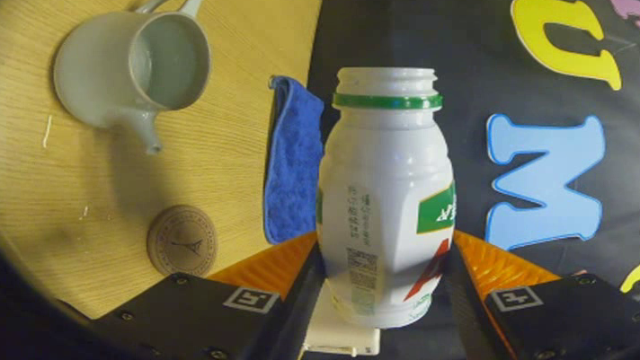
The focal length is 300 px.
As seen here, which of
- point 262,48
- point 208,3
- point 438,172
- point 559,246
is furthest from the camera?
point 559,246

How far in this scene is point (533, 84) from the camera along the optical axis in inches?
16.84

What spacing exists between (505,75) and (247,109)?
0.472 m

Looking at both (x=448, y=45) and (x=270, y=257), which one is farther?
(x=448, y=45)

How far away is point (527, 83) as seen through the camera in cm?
43.2

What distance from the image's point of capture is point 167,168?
0.612 ft

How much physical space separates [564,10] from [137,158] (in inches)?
31.50

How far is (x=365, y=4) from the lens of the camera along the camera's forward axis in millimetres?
532

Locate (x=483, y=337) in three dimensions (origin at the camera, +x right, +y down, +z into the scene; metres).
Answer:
(0.043, 0.053, 0.063)

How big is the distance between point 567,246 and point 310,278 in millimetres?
605

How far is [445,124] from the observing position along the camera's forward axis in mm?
475

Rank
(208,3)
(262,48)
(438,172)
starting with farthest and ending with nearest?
(262,48) → (208,3) → (438,172)

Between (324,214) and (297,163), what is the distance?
268 mm

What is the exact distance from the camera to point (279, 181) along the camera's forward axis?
1.130ft

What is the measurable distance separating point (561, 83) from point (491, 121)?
198mm

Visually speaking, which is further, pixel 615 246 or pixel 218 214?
pixel 615 246

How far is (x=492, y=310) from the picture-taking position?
0.217ft

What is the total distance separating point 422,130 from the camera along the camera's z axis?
92 mm

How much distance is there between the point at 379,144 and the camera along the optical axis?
9.2 centimetres

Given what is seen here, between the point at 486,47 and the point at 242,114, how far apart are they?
1.627 feet

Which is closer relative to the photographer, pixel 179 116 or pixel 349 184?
pixel 349 184

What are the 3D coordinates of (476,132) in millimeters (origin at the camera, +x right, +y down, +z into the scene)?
(272, -92, 457)

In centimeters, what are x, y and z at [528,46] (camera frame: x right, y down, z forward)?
(41.4, -30.6, 43.3)
